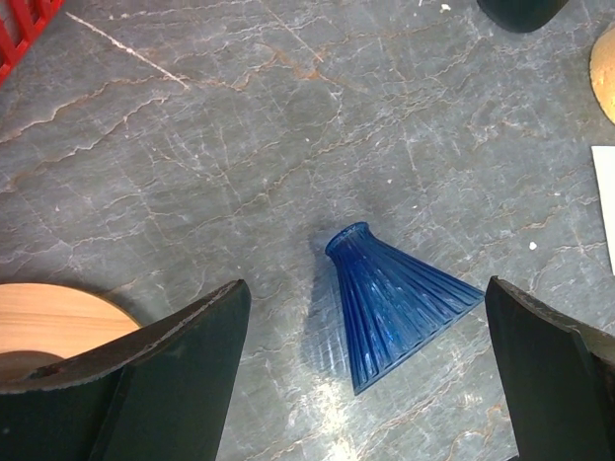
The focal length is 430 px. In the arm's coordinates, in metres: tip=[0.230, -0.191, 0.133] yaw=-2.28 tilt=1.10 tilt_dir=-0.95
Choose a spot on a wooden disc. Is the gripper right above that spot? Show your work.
Wooden disc: pixel (19, 318)
Where the gripper would land: (285, 299)
Offset right in the image ≈ -0.123 m
Offset up in the image ≈ -0.010 m
Image right, in the arm's axes = (cos(yaw), sin(yaw)) = (cos(-2.28), sin(-2.28)) = (-0.651, -0.759)
Image up, in the arm's axes = (-sin(yaw), cos(yaw)) = (0.759, -0.651)
Move = offset right × image right + offset up × image up = -0.123 × (-0.651, -0.759) + (-0.010) × (0.759, -0.651) = (0.072, 0.100) m
New position = tip + move = (0.230, -0.191) + (0.072, 0.100) = (0.302, -0.091) m
Length of the move = √(0.072² + 0.100²) = 0.123 m
Lined up (within 0.02 m)? 0.123 ≥ 0.02, so no
